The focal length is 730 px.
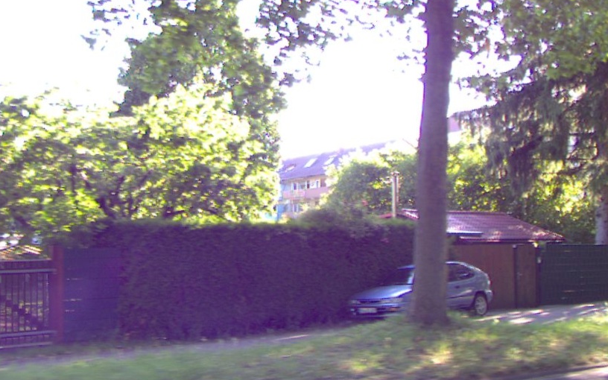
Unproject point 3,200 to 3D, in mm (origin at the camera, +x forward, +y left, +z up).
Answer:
(16084, 6934, -209)

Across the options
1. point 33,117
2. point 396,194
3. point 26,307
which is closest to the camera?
point 26,307

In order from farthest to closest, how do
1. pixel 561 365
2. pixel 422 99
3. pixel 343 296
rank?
pixel 343 296 > pixel 422 99 > pixel 561 365

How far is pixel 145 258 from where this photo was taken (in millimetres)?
15015

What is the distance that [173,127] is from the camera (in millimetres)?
16807

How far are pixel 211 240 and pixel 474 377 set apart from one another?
9.19 meters

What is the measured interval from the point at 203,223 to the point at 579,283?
574 inches

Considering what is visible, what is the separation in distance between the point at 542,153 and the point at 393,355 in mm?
25802

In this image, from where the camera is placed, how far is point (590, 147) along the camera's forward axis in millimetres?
30082

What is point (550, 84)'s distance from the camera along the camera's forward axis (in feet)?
98.3

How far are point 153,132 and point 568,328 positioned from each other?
960cm

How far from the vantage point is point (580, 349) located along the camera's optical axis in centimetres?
927

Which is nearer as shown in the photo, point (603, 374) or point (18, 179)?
point (603, 374)

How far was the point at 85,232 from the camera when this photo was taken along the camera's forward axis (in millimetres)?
14641

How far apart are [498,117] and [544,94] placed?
86.9 inches

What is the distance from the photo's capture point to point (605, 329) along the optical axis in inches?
422

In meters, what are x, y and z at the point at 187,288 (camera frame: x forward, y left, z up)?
(15.62, 2.53, -2.05)

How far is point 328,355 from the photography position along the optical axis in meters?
7.92

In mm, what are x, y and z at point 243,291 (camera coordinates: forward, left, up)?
(16706, 1410, -2230)

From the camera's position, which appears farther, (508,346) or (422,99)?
(422,99)

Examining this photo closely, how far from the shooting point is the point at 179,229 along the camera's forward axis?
15.6 meters

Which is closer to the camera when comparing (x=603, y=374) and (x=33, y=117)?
(x=603, y=374)

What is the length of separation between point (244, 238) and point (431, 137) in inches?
276
